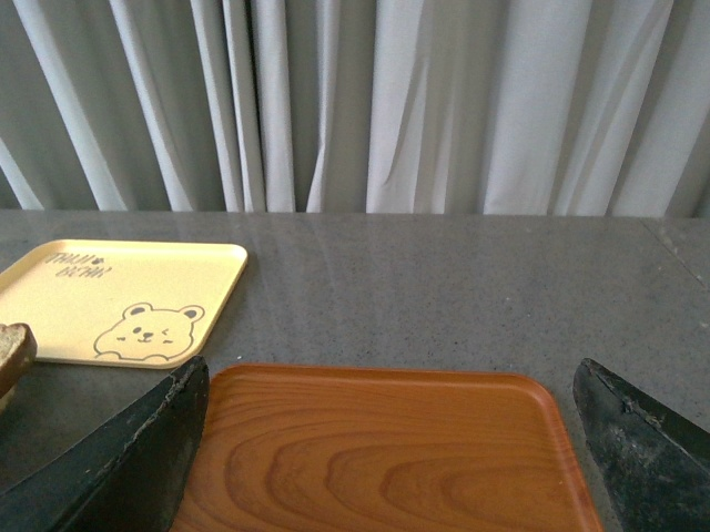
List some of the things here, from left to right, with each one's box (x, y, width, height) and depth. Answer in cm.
1. white curtain: [0, 0, 710, 216]; 61.4 cm
2. yellow bear tray: [0, 239, 247, 129]; 51.4 cm
3. brown bread: [0, 324, 37, 88]; 34.5 cm
4. brown wooden tray: [172, 365, 430, 167]; 35.0 cm

